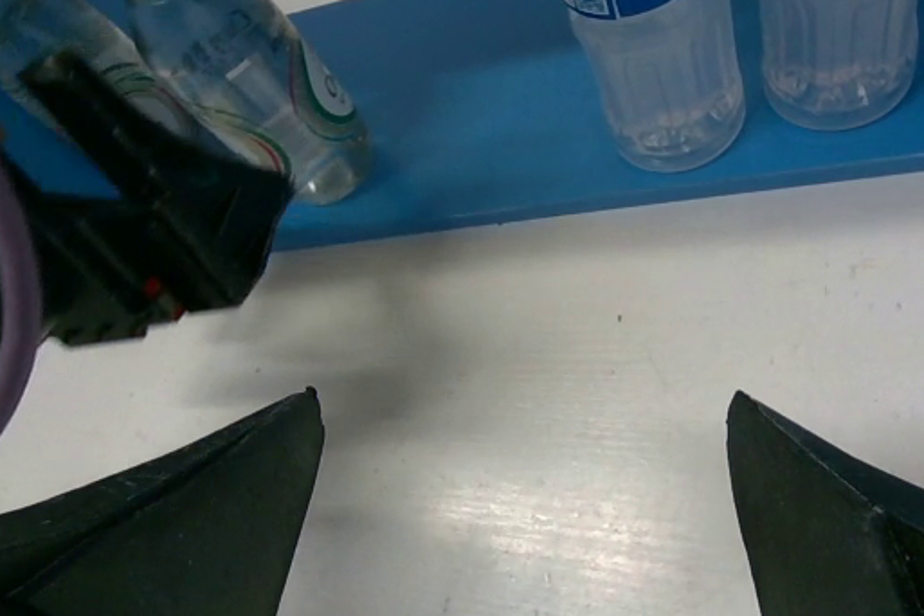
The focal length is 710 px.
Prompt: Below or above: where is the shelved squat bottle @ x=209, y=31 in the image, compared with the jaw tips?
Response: above

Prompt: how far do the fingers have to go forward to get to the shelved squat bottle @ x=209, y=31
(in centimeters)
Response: 21.3

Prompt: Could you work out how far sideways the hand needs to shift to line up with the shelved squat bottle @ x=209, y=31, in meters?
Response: left 0.144

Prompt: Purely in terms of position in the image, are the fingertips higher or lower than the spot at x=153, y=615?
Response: higher

